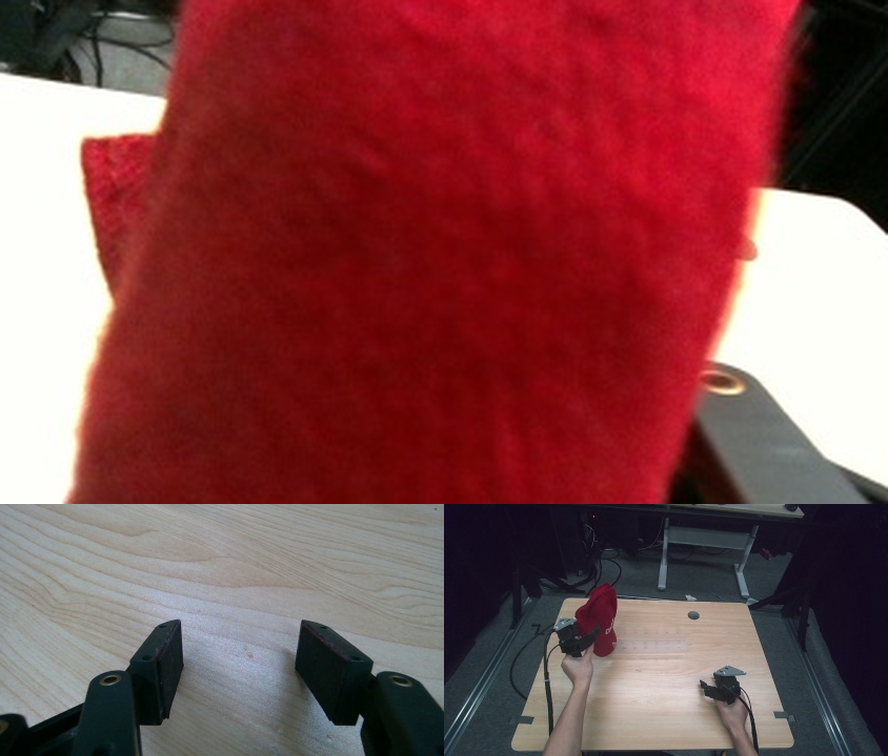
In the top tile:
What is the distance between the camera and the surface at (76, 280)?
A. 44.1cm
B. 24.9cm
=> B
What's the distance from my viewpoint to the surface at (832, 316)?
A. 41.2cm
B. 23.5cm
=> A
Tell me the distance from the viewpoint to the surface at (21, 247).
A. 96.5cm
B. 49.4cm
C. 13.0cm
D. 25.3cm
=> D
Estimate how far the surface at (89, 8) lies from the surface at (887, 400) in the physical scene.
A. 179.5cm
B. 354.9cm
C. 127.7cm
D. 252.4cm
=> A
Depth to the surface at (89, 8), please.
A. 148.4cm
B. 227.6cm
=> A
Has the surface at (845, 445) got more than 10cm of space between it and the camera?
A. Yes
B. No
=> A
